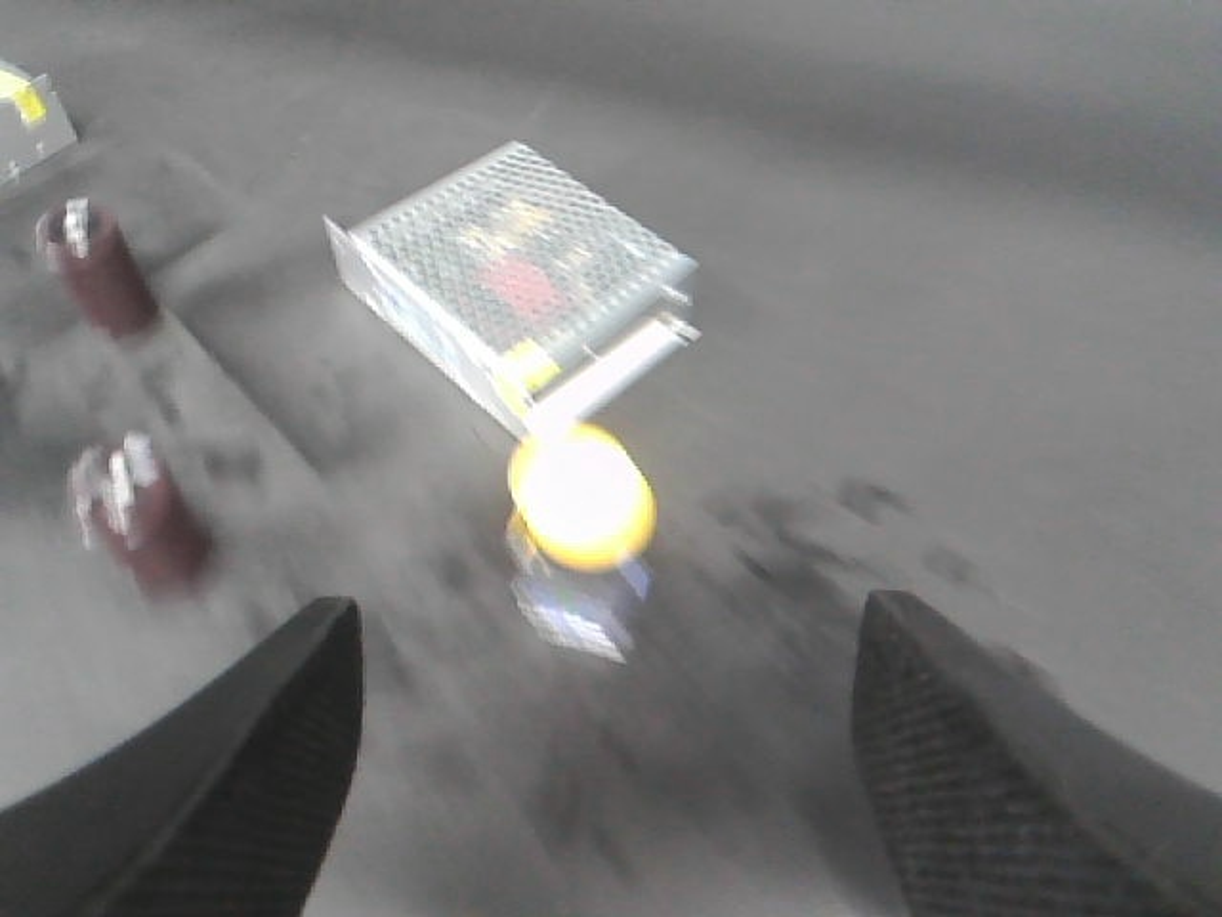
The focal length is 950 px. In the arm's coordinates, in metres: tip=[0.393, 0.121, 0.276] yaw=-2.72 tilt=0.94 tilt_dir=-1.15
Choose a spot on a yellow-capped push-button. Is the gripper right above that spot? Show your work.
Yellow-capped push-button: at (583, 503)
Spot straight below the gripper: (592, 885)
Error right in the image: about -0.005 m
Error up in the image: about 0.093 m
Image right, in the arm's axes = (cos(yaw), sin(yaw)) = (cos(-2.72), sin(-2.72)) = (-0.912, -0.409)
Image up, in the arm's axes = (-sin(yaw), cos(yaw)) = (0.409, -0.912)
Move = error right * image right + error up * image up = -0.005 * (-0.912, -0.409) + 0.093 * (0.409, -0.912) = (0.043, -0.083) m
New position = tip + move = (0.393, 0.121) + (0.043, -0.083) = (0.436, 0.038) m
Length of the move = sqrt(0.043^2 + (-0.083)^2) = 0.093 m
Lined up (within 0.02 m)? 0.093 >= 0.02, so no
